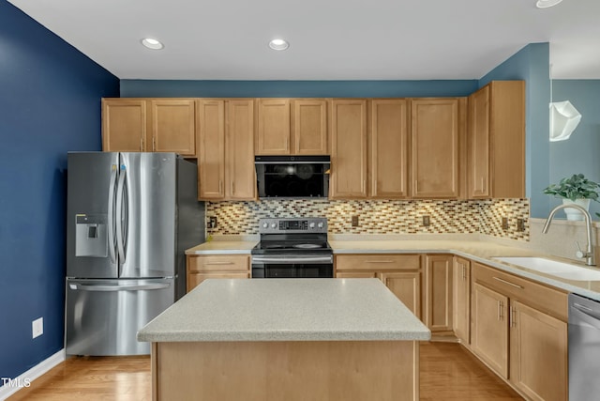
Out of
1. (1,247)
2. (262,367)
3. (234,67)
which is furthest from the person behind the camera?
(234,67)

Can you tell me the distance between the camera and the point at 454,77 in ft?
12.1

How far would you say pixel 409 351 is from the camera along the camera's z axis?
45.9 inches

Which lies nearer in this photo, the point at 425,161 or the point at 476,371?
the point at 476,371

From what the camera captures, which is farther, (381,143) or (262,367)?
(381,143)

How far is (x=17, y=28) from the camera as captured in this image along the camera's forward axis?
2.44 meters

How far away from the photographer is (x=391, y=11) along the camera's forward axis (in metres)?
2.42

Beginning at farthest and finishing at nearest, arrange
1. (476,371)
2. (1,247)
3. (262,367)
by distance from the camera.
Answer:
(476,371), (1,247), (262,367)

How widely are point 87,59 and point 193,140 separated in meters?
1.21

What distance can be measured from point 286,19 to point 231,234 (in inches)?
89.3

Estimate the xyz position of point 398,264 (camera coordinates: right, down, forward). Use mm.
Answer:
(951, 613, 3221)

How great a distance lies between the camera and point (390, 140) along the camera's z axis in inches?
139

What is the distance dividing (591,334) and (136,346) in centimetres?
315

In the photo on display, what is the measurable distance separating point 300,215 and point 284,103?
1228 mm

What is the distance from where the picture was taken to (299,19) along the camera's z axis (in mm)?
2514

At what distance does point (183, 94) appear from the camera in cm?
374

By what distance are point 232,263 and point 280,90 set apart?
1949mm

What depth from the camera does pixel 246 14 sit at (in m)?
2.45

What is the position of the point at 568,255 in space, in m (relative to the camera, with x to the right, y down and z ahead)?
(1.99, 0.41, 2.48)

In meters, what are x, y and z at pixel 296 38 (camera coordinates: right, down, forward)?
(-0.03, -1.35, 2.79)

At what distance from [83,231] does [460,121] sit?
147 inches

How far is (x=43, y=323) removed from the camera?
2.68 m

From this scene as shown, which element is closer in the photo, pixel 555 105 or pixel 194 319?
pixel 194 319
